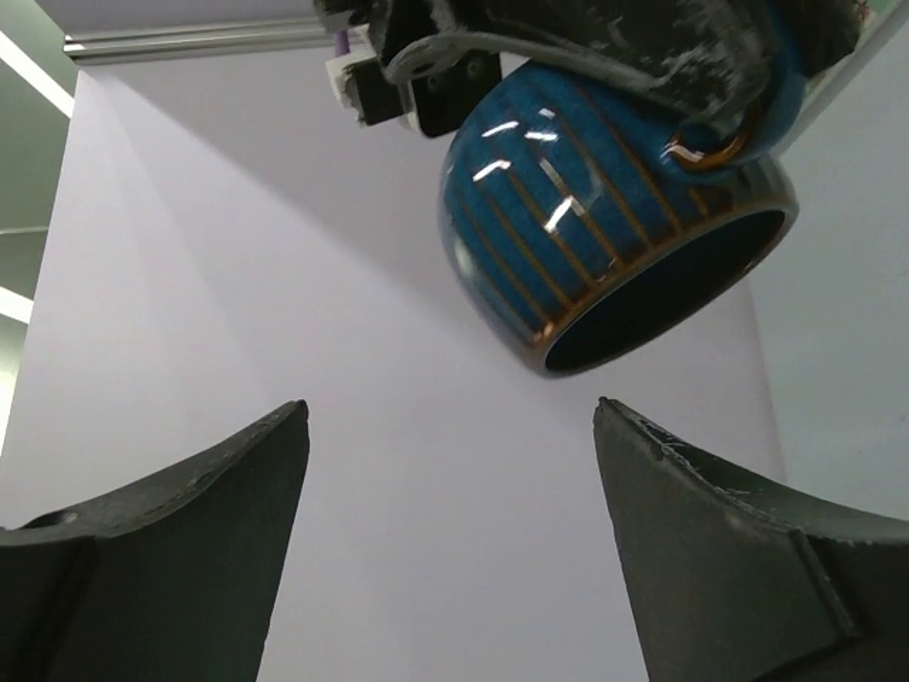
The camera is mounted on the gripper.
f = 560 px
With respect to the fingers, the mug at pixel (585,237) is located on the right.
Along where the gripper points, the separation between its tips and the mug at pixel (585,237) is 11 mm.
